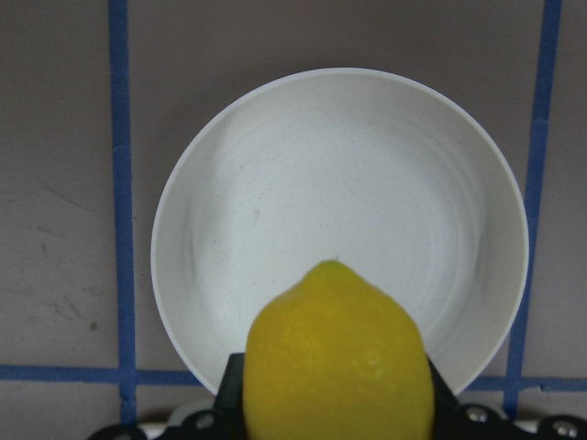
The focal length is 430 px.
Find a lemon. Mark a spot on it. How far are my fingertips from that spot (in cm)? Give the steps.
Where the fingertips would meet: at (326, 373), depth ≈ 16.0 cm
Lemon: at (337, 368), depth ≈ 11.0 cm
Ahead = object depth - fingertip depth = 11.0 - 16.0 = -5.0 cm
Right of the fingertips ≈ -0.1 cm
Down from the fingertips ≈ -1.9 cm
Distance = √(ahead² + right² + down²) = √((-5.0)² + (-0.1)² + (-1.9)²) = 5.3 cm
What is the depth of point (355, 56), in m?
0.23
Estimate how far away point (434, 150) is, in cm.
23.4
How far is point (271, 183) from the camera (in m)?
0.24
